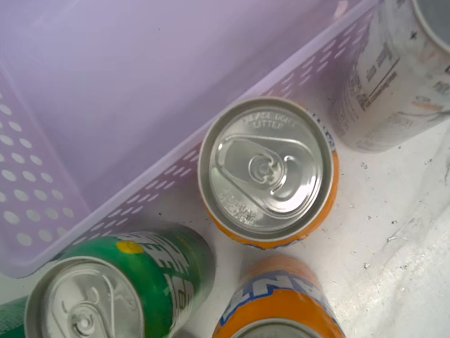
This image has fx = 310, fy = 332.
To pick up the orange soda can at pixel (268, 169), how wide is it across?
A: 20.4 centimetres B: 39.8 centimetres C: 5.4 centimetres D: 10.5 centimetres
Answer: C: 5.4 centimetres
